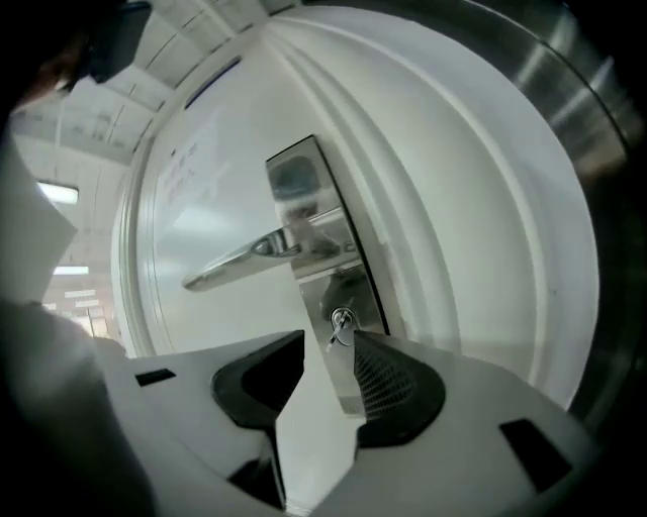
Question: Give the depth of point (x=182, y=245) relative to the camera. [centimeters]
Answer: The depth is 22.3 cm.

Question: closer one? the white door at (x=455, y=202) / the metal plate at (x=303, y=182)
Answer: The white door is closer.

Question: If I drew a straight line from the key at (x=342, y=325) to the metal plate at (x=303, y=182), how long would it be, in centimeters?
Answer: Close to 14.4 cm.

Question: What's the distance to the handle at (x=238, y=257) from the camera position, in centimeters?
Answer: The depth is 8.9 cm.

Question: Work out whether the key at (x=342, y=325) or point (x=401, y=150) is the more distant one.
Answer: That would be the key at (x=342, y=325).

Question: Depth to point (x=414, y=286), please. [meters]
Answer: It's 0.096 m away.

